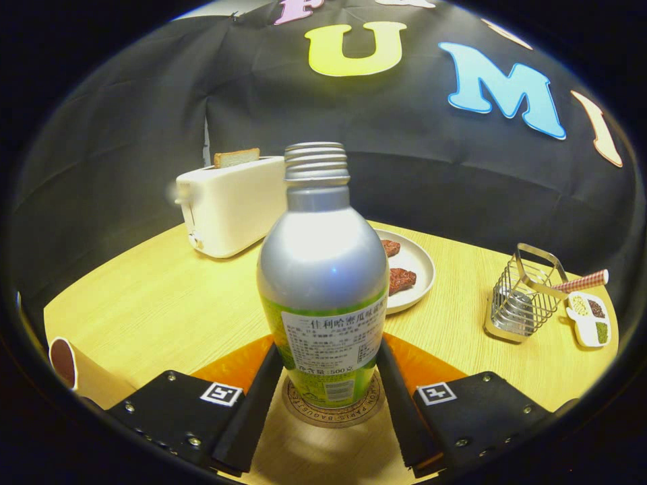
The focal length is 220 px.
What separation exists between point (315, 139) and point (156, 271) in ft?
1.77

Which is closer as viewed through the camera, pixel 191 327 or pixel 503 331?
pixel 503 331

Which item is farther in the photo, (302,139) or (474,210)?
(302,139)

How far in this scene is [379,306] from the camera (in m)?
0.09

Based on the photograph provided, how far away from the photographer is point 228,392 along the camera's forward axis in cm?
6.2

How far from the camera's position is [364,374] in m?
0.11

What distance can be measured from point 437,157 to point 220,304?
0.52 m

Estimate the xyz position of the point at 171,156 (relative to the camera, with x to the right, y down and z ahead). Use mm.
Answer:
(-620, -408, 674)

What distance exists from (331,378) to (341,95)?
2.060 ft

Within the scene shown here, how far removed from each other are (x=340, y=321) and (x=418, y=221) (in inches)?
19.06

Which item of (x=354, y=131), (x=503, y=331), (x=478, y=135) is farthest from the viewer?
(x=354, y=131)

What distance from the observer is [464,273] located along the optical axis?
28.1 centimetres

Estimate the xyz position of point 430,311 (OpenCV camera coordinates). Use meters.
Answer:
(0.126, 0.093, 0.227)

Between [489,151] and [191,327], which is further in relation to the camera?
[489,151]

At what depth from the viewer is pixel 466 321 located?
0.662ft

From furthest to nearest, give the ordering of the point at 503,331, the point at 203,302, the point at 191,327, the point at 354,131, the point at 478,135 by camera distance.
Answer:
the point at 354,131 → the point at 478,135 → the point at 203,302 → the point at 191,327 → the point at 503,331

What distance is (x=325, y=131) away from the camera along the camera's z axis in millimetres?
522

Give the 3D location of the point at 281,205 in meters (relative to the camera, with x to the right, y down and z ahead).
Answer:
(-0.088, -0.088, 0.451)

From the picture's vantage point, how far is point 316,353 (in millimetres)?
89

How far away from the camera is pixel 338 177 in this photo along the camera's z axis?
86 mm

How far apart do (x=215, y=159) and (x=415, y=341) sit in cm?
44.6

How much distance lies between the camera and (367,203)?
21.89 inches

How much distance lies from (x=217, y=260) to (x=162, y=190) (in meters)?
0.64
